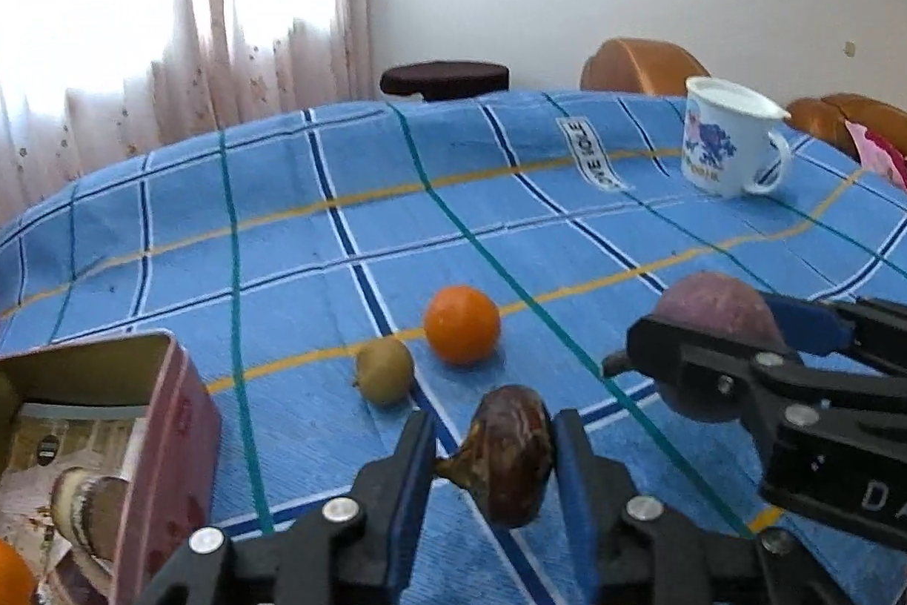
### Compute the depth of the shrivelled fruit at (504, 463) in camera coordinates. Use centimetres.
11 cm.

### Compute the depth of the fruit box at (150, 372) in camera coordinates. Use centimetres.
16 cm.

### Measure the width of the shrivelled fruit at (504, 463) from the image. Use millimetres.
24 mm.

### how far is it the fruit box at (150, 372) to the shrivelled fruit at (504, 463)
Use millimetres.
163 mm.

